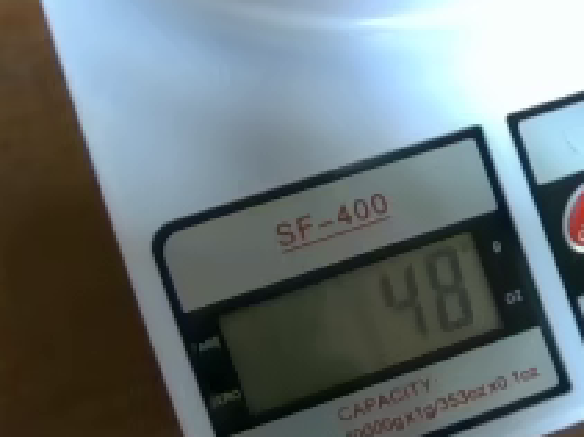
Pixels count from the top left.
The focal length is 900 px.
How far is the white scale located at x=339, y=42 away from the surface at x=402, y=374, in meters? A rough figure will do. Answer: 0.06 m
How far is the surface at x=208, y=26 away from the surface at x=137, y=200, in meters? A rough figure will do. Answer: 0.04 m
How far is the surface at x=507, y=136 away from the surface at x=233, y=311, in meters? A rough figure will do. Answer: 0.06 m
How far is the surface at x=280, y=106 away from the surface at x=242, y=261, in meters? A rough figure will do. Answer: 0.03 m
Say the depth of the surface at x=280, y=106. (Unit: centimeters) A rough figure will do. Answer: 18 cm
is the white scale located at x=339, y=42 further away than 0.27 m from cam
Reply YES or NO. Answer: NO
